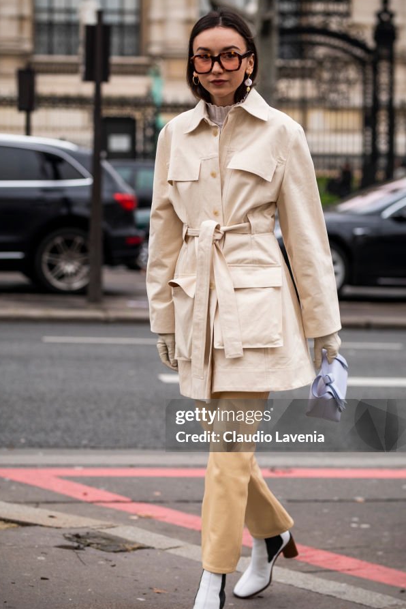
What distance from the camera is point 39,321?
12623 mm

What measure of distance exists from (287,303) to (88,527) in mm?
1658

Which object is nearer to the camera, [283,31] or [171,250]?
[171,250]

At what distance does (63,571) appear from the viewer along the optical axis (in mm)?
4521

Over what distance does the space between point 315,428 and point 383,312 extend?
7873 millimetres

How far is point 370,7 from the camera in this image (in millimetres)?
33804

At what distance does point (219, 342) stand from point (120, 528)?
1557mm

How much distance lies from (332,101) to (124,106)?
4.86m

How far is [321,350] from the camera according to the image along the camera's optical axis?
13.1 feet

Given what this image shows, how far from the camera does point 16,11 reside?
33537 mm

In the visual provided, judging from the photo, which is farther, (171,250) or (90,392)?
(90,392)

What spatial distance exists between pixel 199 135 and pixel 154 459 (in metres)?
2.94

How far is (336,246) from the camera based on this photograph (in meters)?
14.7

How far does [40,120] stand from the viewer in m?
32.0

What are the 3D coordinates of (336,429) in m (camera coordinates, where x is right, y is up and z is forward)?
(0.79, -0.75, 7.62)

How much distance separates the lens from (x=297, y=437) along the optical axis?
14.4 feet

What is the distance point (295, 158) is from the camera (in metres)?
3.93

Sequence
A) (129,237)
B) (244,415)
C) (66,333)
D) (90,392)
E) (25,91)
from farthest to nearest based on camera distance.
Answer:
(25,91) > (129,237) > (66,333) > (90,392) > (244,415)

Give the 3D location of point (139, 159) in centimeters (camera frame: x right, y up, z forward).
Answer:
(-136, 310, 2740)

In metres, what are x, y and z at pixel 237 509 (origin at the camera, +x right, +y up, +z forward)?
(0.11, -0.63, 3.94)

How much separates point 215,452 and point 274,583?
837 millimetres

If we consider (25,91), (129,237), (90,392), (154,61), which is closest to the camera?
(90,392)
